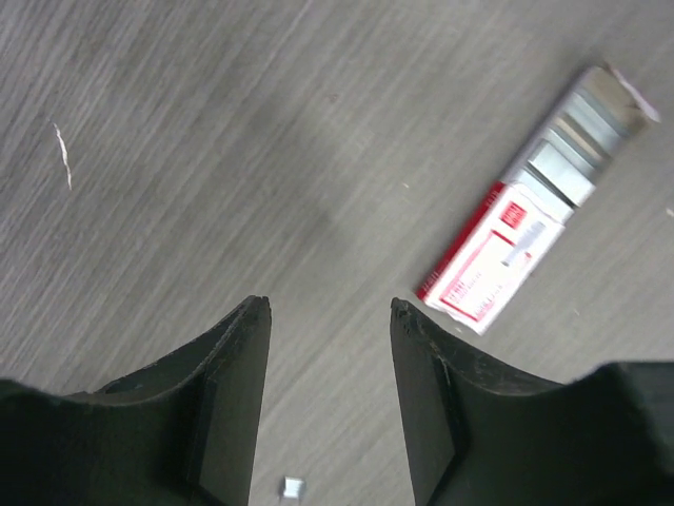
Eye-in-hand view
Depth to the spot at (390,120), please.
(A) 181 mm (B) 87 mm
A
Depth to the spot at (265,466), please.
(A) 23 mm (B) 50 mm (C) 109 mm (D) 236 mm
D
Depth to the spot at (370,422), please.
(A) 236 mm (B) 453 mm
A
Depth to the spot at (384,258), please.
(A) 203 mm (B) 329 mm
A
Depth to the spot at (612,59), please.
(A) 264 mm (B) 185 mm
B
